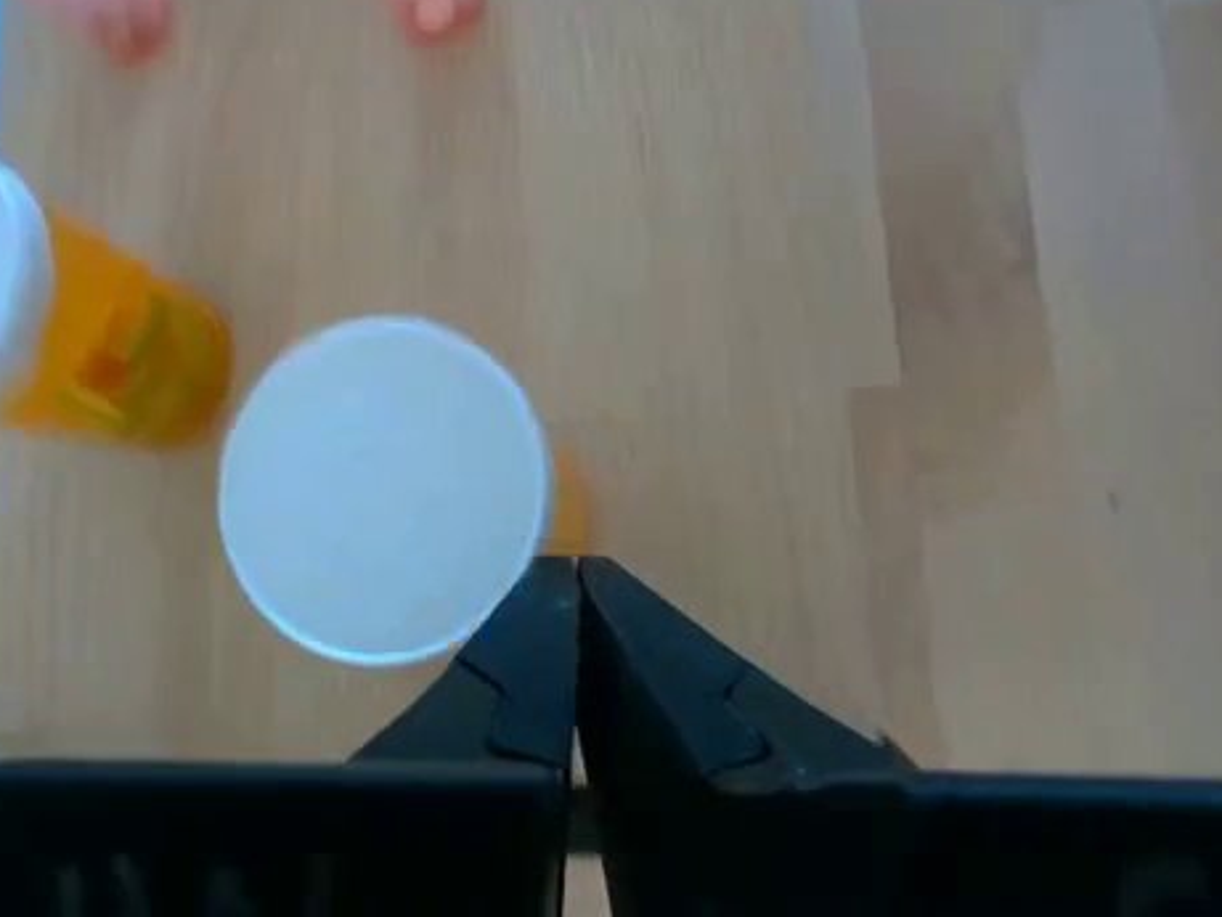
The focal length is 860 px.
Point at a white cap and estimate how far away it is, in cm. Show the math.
Position in the image: (388, 454)
Edge pixels: (260, 610), (502, 368)
Size in the image = √((502 - 260)² + (610 - 368)²) = 342 px
Actual size ≈ 4.7 cm
Distance = focal length × actual size / size in the image = 860 × 4.7 / 342 = 11.8 cm
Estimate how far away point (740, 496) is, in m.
0.168
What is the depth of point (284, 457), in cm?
12.1
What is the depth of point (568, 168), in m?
0.186
